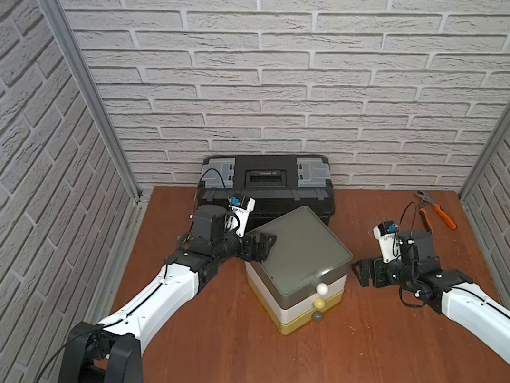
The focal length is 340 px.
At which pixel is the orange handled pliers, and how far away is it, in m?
(423, 206), 1.197 m
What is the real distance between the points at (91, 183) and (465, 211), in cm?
124.8
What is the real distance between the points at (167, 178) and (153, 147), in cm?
12.5
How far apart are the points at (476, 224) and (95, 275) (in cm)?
126.2
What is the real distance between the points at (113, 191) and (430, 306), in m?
1.003
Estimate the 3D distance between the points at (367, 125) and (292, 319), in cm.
62.8
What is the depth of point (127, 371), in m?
0.426
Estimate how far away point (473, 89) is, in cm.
96.5
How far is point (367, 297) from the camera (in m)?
0.977
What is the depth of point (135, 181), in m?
1.209
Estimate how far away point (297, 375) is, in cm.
84.0
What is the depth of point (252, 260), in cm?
77.0
